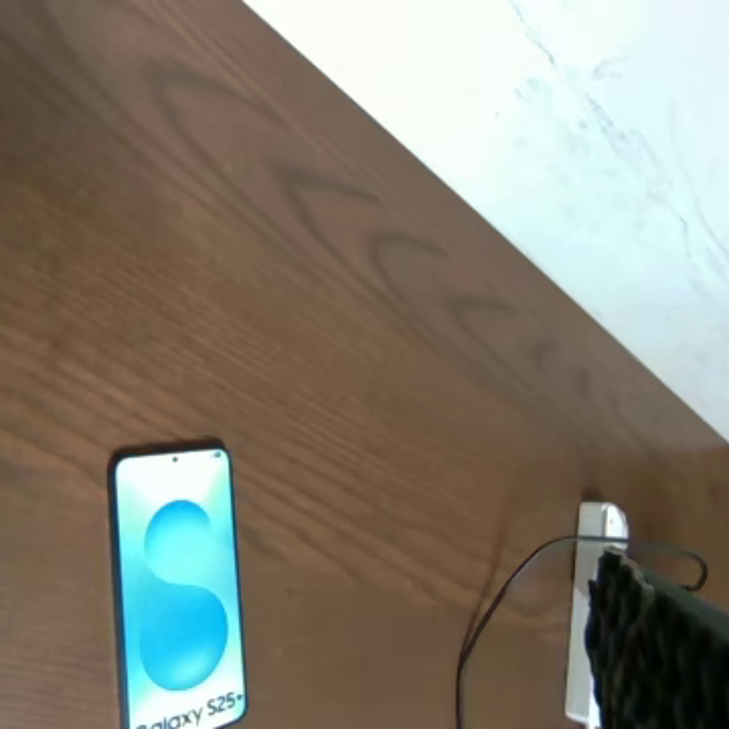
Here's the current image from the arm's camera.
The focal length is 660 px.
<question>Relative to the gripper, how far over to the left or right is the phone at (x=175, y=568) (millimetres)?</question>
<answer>61mm to the left</answer>
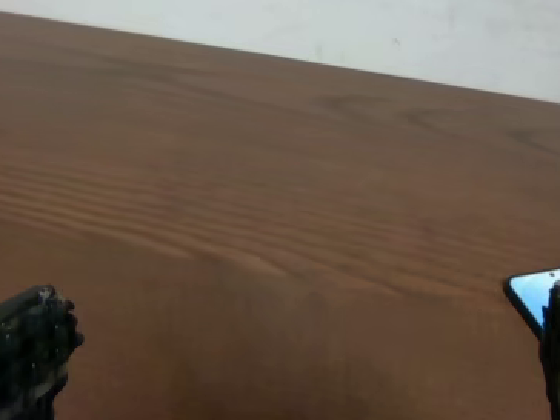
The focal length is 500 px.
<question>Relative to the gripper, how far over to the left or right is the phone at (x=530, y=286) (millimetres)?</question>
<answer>142mm to the right</answer>
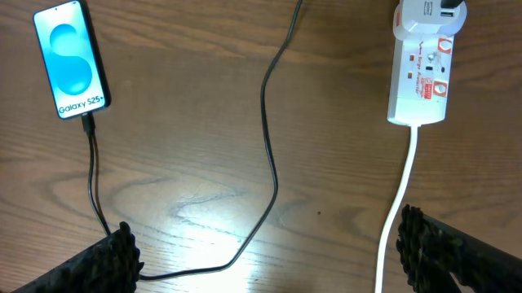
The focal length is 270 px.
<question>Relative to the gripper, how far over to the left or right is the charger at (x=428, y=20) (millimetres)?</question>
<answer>188mm to the right</answer>
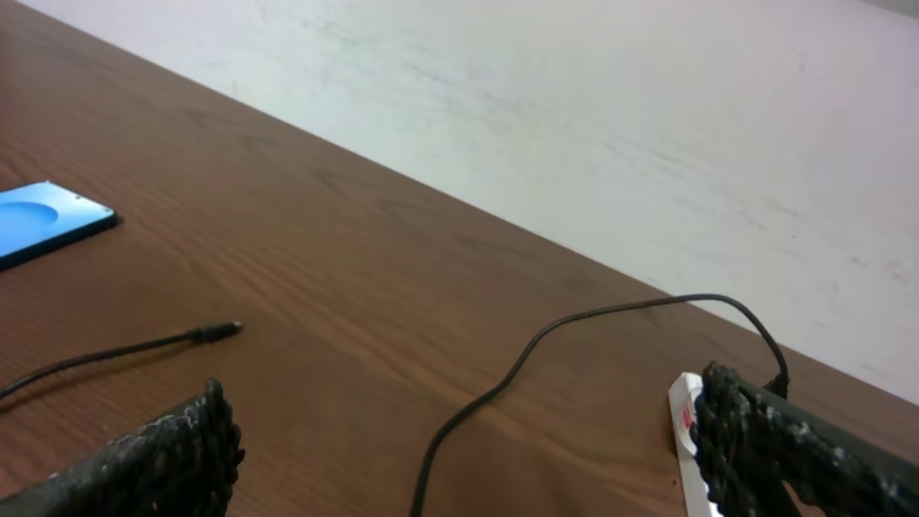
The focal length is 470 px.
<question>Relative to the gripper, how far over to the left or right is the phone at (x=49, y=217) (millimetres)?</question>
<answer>303mm to the left</answer>
